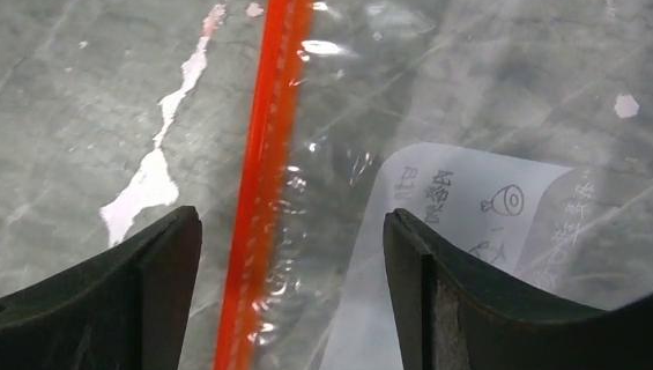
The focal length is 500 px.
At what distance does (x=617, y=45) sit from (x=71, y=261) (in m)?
0.185

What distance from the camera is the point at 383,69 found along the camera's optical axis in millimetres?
145

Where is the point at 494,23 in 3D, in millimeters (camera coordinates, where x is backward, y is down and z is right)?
(-140, -45, 47)

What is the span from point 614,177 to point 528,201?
0.026 meters

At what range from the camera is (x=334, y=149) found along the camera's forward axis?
15.5 cm

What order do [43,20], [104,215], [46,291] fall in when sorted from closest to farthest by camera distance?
1. [46,291]
2. [43,20]
3. [104,215]

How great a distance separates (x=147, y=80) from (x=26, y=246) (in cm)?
7.5

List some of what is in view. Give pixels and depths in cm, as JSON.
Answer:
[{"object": "zipper", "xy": [273, 138], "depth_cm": 15.3}]

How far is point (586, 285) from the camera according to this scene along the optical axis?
0.557 ft

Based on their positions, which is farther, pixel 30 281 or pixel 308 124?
pixel 30 281

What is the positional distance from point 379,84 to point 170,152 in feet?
0.223

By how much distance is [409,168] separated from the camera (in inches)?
6.15

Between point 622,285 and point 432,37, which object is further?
point 622,285

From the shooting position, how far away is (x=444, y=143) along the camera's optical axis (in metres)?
0.153

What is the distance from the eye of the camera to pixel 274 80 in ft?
0.482

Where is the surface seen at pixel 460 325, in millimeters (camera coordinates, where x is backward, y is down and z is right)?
(-74, 20, 19)

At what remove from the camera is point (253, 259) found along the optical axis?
169mm

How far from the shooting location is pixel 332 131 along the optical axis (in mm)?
152
